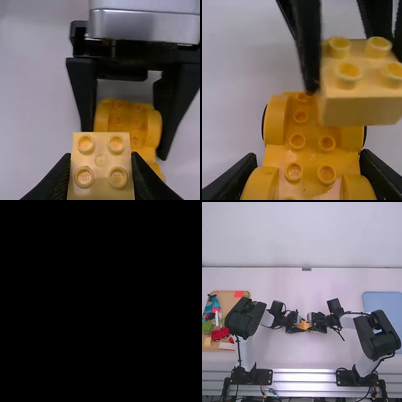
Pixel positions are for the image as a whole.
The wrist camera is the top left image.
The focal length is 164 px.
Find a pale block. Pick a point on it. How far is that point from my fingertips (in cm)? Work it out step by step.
Where the fingertips would meet: pixel (100, 161), depth ≈ 9.5 cm
Pale block: pixel (100, 175), depth ≈ 8.1 cm
Forward = object depth - fingertip depth = 8.1 - 9.5 = -1.4 cm
Right of the fingertips ≈ 0.0 cm
Down from the fingertips ≈ 0.2 cm
Total distance = √(forward² + right² + down²) = √((-1.4)² + 0.0² + 0.2²) = 1.4 cm
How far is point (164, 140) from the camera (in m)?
0.129
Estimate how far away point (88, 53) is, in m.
0.118
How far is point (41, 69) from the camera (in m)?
0.206
